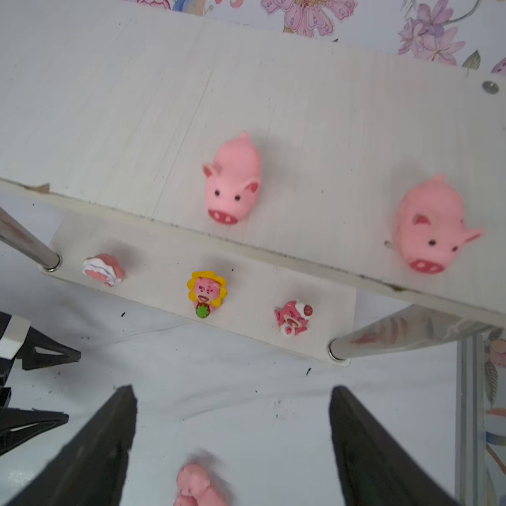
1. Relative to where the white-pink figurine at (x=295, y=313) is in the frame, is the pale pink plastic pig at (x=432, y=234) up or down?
up
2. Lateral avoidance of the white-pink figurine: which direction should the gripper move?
left
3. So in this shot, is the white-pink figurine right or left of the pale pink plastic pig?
left
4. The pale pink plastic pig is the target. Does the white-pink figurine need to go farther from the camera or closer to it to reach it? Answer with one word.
closer
